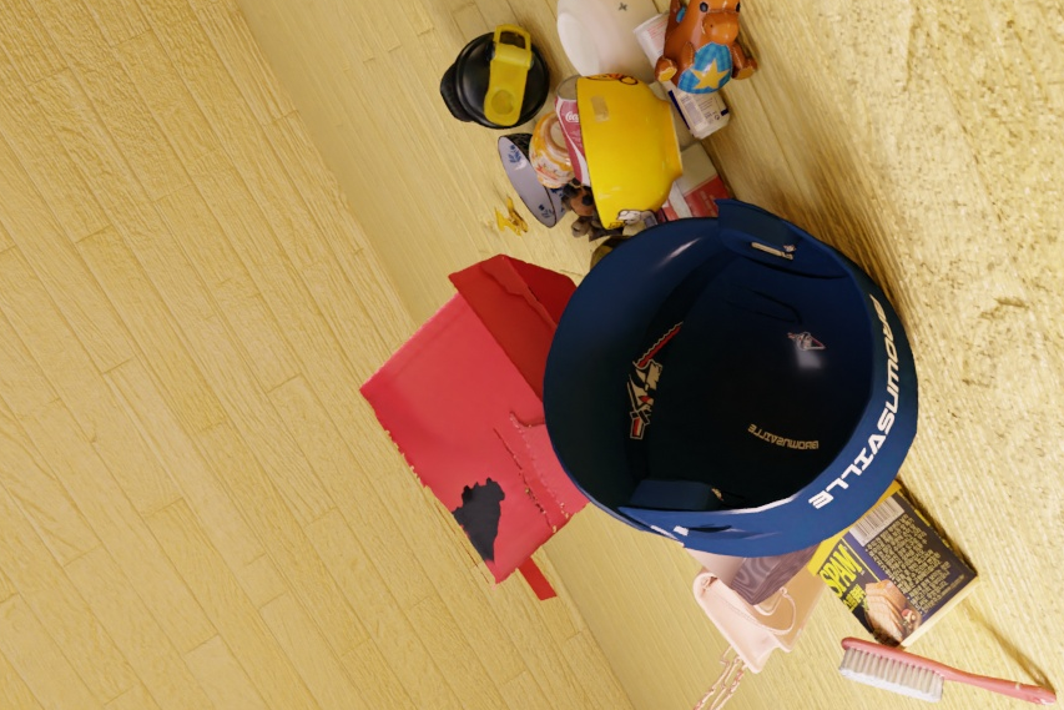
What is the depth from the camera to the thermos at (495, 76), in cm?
118.5
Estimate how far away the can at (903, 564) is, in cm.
95.5
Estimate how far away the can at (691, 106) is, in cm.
84.6
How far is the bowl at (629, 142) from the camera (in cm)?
86.5
